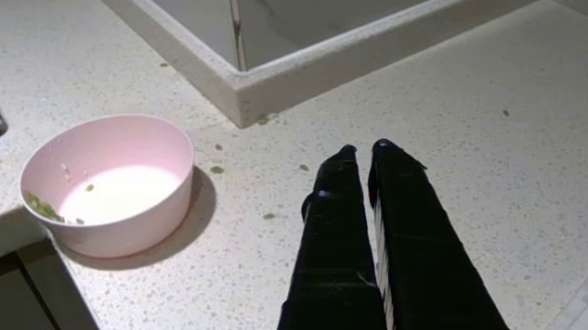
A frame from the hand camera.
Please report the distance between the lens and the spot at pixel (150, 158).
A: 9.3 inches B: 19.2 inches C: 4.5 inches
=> B
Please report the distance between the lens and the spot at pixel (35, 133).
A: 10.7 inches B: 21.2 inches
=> B
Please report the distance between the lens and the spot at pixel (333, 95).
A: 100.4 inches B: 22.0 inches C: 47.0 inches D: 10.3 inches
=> B
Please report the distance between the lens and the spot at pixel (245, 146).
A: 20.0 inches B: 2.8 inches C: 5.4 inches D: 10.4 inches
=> A
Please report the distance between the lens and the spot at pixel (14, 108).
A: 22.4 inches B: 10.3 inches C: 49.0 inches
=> A
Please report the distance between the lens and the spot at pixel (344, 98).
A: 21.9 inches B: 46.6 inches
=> A
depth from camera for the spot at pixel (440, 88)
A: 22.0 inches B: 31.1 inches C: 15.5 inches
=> A
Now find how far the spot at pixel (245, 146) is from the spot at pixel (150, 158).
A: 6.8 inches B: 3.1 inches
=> B
